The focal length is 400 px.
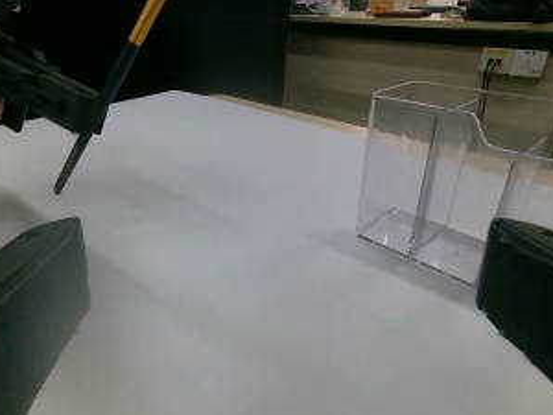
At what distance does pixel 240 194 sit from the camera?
0.346 m

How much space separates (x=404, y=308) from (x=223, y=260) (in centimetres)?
11.1

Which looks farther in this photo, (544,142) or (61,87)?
(544,142)

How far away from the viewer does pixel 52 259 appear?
64 millimetres

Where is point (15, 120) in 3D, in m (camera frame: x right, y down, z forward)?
(-0.178, -0.059, 0.258)

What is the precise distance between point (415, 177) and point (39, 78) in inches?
8.90

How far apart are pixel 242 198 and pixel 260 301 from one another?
0.132m

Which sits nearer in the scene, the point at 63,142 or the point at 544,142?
the point at 544,142

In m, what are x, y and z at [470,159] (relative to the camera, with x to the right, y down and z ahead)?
(0.101, -0.025, 0.218)

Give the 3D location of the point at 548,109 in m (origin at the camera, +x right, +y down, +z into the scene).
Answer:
(0.153, -0.055, 0.238)

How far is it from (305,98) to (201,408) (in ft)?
5.885

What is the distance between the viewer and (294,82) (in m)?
1.861

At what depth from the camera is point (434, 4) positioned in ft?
6.881

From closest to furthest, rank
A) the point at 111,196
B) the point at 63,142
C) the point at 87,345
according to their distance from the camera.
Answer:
the point at 87,345 → the point at 111,196 → the point at 63,142

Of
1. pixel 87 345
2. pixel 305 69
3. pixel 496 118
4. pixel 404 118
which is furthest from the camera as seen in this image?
pixel 305 69

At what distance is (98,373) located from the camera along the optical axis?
0.178 m

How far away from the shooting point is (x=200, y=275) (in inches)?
9.63

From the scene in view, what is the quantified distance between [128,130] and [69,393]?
1.295 feet

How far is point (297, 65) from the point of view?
5.972 ft

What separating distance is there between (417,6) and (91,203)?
2.187 metres

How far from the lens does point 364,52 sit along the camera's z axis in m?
1.608

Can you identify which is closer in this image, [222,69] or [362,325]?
[362,325]

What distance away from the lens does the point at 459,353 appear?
0.199 m
